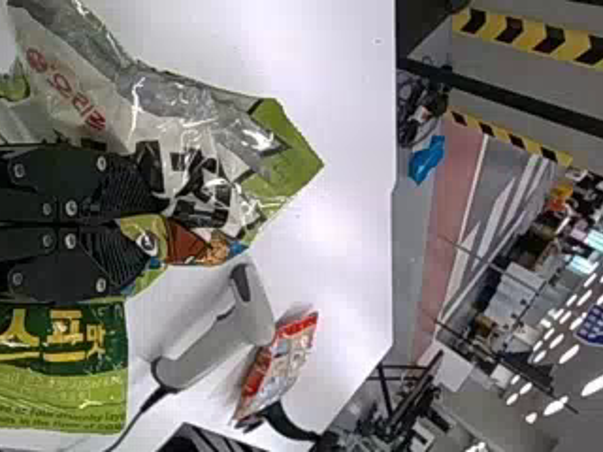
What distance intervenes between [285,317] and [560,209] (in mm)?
10234

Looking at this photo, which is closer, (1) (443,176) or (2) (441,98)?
(2) (441,98)

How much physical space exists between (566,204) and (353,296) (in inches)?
390.98

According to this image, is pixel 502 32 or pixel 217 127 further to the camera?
pixel 502 32

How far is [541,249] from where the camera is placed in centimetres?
930.3

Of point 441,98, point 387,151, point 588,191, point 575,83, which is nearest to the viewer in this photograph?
point 387,151

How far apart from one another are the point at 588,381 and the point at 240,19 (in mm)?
8807

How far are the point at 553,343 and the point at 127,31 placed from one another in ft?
32.155

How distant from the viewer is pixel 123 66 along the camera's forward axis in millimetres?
199

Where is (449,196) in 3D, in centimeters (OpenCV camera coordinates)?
(143.5, -28.7, 406.6)

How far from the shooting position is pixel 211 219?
0.817 ft

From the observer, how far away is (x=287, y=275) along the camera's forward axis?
669 millimetres

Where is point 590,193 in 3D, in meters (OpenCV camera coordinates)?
(6.008, -0.692, 8.783)

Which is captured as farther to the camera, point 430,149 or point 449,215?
point 449,215

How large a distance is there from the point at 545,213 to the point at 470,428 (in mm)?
4973

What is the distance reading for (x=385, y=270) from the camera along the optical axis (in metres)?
1.040

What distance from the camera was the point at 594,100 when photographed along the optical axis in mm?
2100

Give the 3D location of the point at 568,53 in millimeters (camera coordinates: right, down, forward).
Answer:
(1263, -822, 1993)

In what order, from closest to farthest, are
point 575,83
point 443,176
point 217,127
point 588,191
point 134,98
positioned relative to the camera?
point 134,98 → point 217,127 → point 575,83 → point 443,176 → point 588,191

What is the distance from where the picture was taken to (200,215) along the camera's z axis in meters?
0.244

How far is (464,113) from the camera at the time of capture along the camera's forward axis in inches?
104.81

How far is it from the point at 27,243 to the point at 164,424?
66.2 centimetres

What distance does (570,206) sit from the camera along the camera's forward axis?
9.110m
